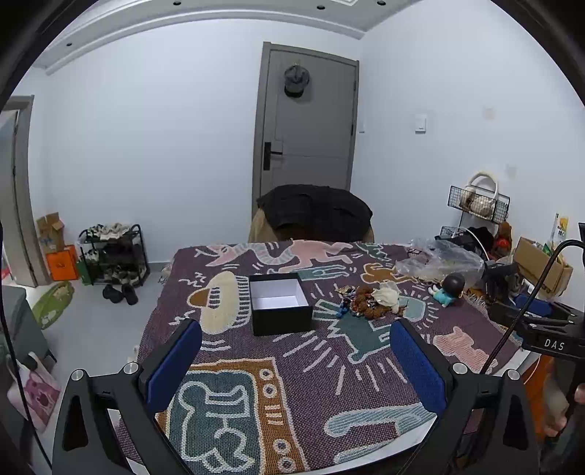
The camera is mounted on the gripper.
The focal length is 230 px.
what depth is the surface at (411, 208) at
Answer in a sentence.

Its depth is about 125 centimetres.

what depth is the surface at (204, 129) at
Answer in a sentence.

Its depth is about 147 centimetres.

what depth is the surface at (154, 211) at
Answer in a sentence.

Its depth is about 162 centimetres.

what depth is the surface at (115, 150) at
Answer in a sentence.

Its depth is about 128 centimetres.

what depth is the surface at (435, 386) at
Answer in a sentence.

Its depth is about 6 centimetres.

